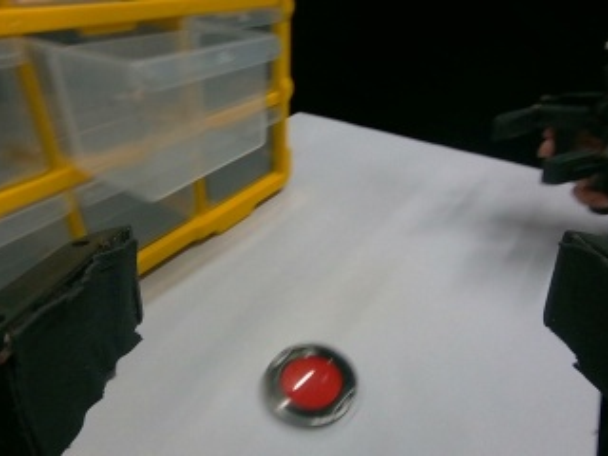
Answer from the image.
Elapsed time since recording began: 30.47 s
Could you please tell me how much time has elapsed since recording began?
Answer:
30.47 s have elapsed since recording began.
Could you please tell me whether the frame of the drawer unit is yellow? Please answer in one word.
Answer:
Yes
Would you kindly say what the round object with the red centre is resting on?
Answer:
It is resting on a white surface.
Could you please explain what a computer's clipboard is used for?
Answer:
A clipboard temporarily stores copied or cut content so that it can be pasted elsewhere.
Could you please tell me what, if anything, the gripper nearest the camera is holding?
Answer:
The gripper is not holding anything.
For this image, determine the depth of the red disc at pixel x=310, y=382. Use m.
Answer:
0.274
